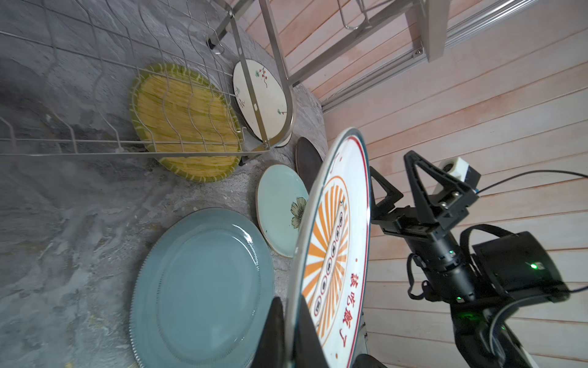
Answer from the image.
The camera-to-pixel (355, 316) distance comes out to 0.195 m.
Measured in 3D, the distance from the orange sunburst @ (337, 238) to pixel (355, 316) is 0.084 m.
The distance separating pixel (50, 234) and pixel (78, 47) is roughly 0.207 m.
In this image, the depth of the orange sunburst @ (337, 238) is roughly 0.165 m.
